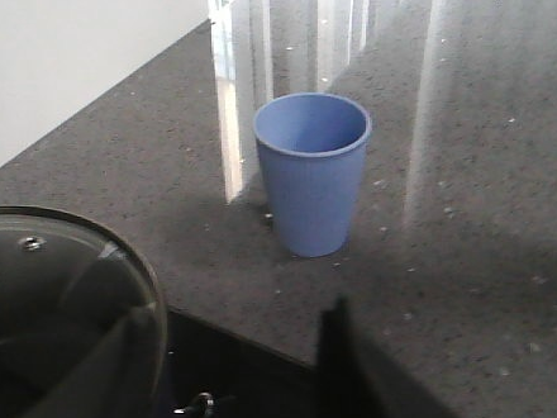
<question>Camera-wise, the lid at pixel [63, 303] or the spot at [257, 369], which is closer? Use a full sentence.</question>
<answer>Between the lid at pixel [63, 303] and the spot at [257, 369], the one that comes first in depth is the lid at pixel [63, 303].</answer>
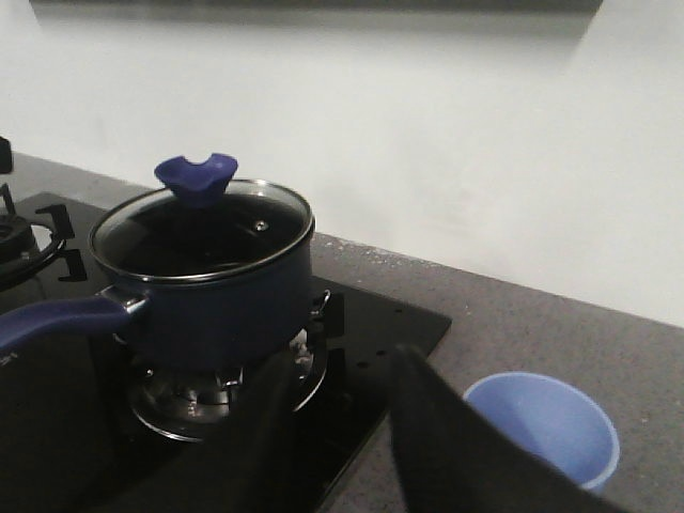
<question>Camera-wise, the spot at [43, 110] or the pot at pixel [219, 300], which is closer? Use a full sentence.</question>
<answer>Between the spot at [43, 110] and the pot at pixel [219, 300], the one that comes first in depth is the pot at pixel [219, 300].</answer>
